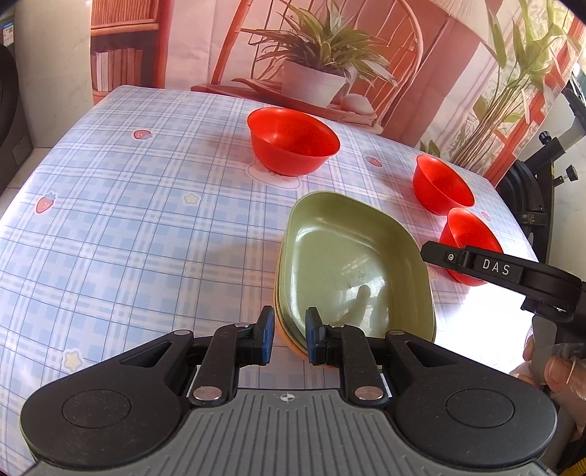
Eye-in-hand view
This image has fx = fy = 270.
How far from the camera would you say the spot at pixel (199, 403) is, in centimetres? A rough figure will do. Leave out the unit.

5

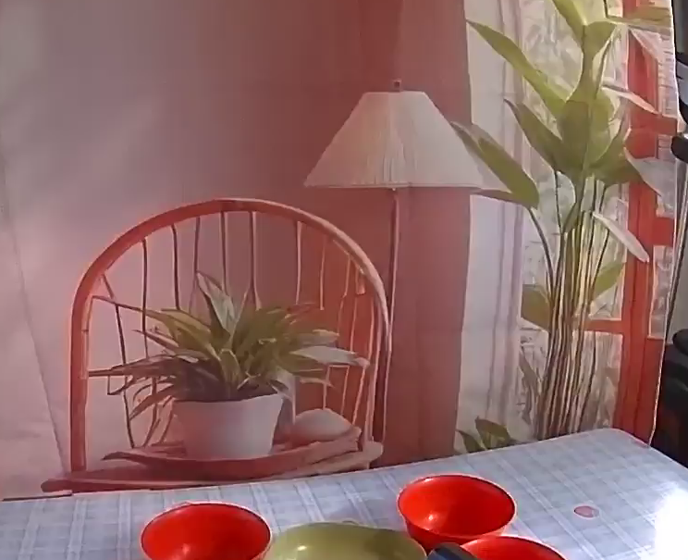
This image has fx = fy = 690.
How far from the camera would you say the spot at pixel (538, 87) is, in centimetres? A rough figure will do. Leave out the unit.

91

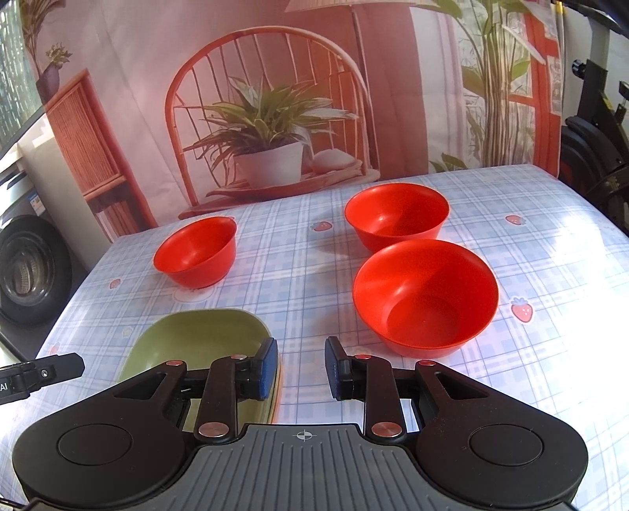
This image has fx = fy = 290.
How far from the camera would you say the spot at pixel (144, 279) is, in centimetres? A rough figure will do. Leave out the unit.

42

